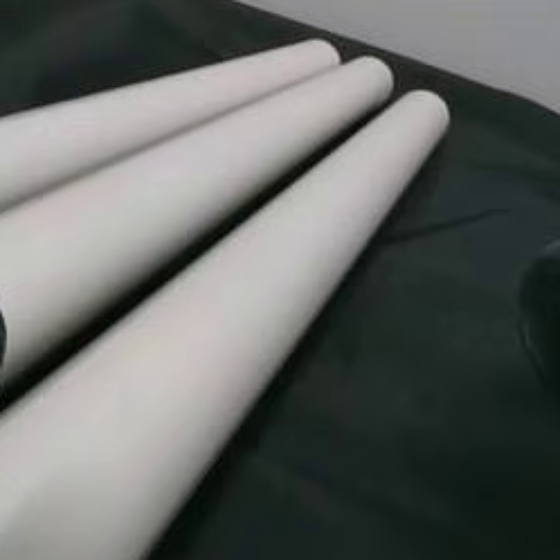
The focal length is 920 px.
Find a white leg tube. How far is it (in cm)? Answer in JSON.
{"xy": [64, 491], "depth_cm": 13.7}
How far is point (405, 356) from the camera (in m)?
0.237
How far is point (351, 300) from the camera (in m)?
0.255
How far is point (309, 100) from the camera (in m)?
0.340
